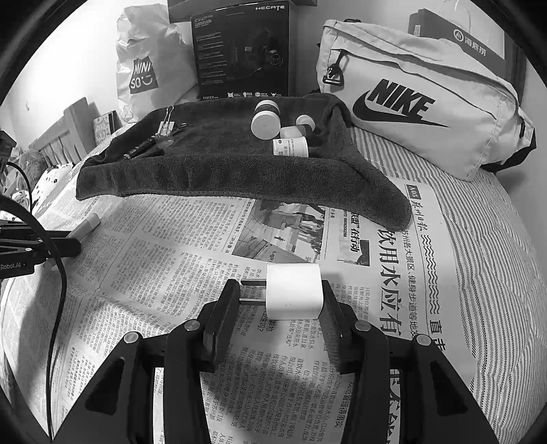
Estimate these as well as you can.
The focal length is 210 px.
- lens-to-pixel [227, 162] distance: 6.3 in
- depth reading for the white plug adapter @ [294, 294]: 3.9 in
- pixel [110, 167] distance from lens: 6.9 in
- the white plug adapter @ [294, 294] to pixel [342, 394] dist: 2.4 in
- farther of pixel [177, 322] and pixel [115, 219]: pixel [115, 219]
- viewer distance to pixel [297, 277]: 4.1 in
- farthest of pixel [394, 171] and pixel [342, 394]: pixel [394, 171]
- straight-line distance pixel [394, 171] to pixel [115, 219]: 12.3 in
